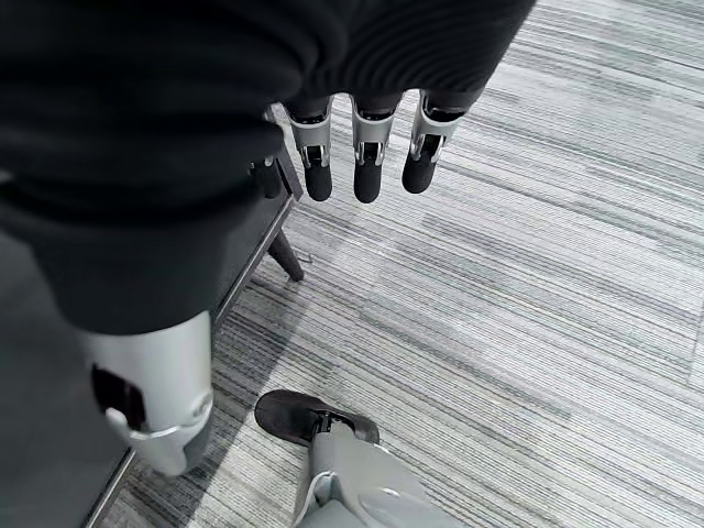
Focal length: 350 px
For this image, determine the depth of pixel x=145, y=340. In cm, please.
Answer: About 6.6cm
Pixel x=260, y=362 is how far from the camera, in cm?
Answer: About 57.9cm
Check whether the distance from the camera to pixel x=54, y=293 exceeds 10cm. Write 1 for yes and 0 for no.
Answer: 0
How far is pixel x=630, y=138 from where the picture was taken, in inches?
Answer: About 25.8in
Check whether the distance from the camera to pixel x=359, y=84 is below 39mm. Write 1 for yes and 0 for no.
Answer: 0
